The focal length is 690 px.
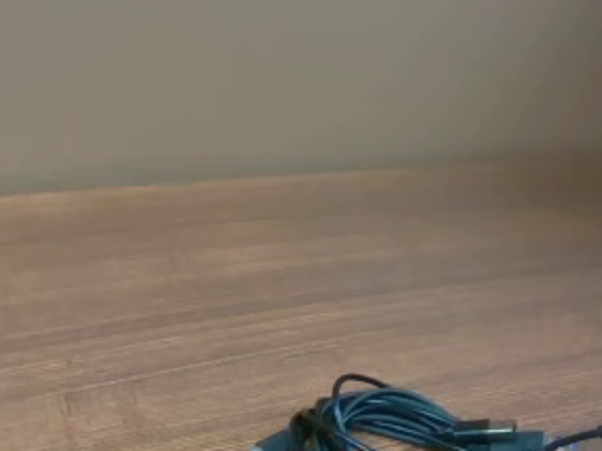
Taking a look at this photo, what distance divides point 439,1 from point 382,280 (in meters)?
0.331

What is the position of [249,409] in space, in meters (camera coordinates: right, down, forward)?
(-0.029, 0.101, 0.372)

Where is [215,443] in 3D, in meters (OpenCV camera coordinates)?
(-0.044, 0.112, 0.346)

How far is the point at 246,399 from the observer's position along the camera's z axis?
381mm

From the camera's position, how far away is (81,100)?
1.954 feet

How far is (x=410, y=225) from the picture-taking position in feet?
2.044

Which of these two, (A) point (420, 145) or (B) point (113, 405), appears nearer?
(B) point (113, 405)

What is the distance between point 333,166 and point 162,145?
192 mm

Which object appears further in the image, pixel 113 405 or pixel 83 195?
pixel 83 195

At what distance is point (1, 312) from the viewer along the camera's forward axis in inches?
16.68

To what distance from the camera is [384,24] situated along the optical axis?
696mm

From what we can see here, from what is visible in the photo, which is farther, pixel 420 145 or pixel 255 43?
pixel 420 145

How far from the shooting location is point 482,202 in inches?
27.41

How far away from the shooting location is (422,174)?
0.748 metres

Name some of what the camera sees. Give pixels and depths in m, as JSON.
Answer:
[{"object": "plain wall", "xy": [172, 9], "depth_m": 0.597}]

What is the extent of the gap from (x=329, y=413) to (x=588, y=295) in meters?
0.287

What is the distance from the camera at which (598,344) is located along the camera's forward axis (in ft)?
1.587

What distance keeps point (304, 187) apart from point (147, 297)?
0.257 meters
